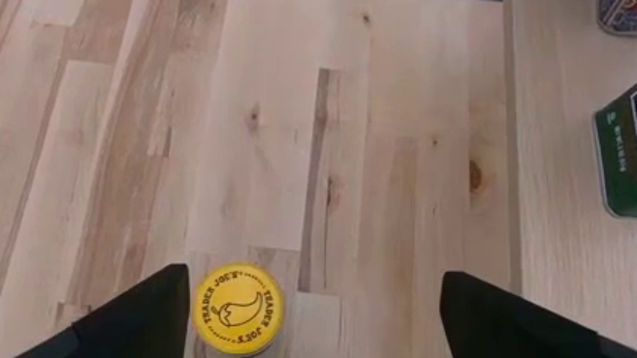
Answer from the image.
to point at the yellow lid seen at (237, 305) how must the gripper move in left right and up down Jog 30 mm left and 85 mm down.
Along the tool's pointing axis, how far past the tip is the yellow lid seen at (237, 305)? 129 mm along the approach axis.
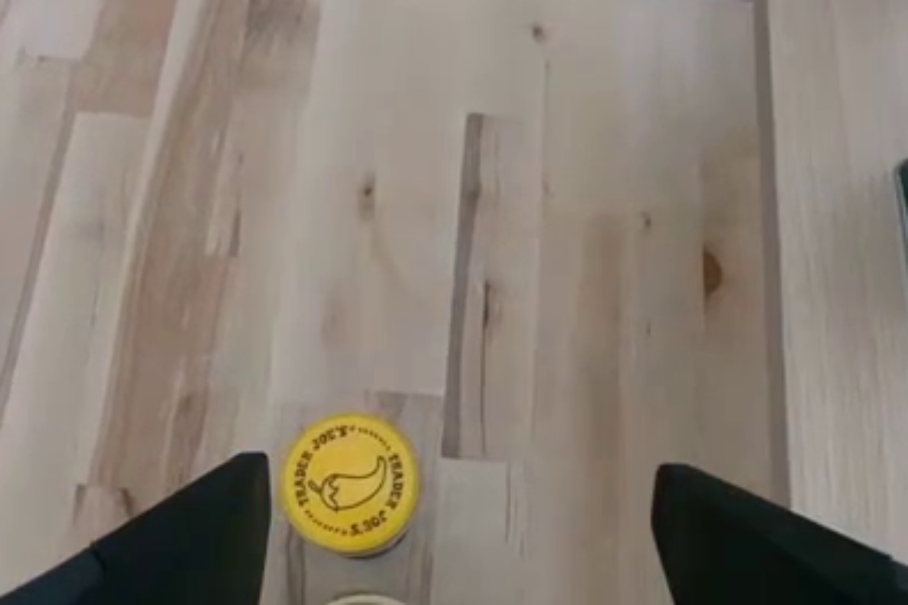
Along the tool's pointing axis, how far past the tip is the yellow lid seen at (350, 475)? 133 mm along the approach axis.
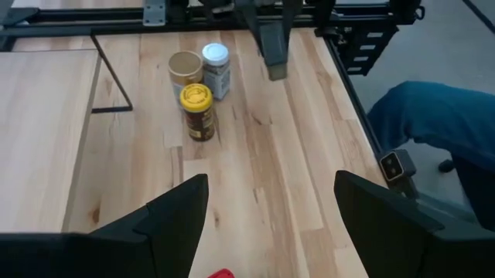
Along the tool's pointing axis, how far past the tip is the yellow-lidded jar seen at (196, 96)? 289 mm along the approach axis.
